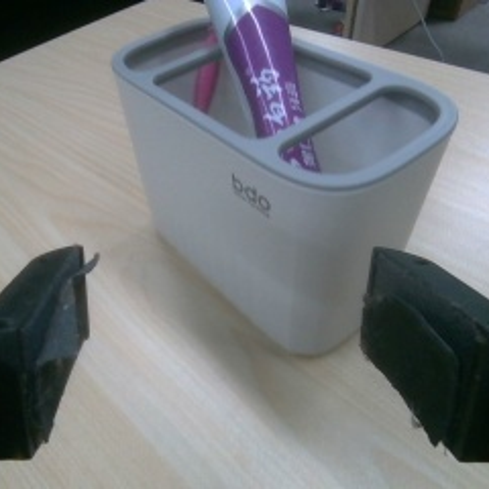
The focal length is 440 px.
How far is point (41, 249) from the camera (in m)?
0.292
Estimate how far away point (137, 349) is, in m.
0.234
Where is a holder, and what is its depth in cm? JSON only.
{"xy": [284, 192], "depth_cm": 15.4}
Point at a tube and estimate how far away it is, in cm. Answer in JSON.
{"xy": [263, 62], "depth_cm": 19.0}
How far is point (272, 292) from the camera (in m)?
0.203
